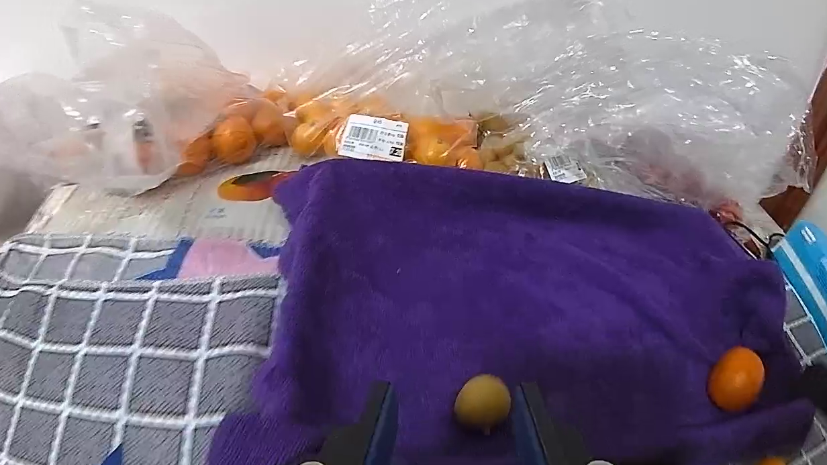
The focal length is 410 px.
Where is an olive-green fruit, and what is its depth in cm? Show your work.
Position in the image: (482, 400)
Opposite edges: (475, 428), (492, 376)
Apparent size = sqrt((492 - 475)^2 + (428 - 376)^2) = 55 px
True size: about 2.4 cm
Distance = focal length * true size / apparent size = 410 * 2.4 / 55 = 17.9 cm
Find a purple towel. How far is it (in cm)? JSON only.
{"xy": [529, 306], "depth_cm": 24.6}
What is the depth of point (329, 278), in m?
0.207
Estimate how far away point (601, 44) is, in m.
0.288
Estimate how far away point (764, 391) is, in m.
0.231
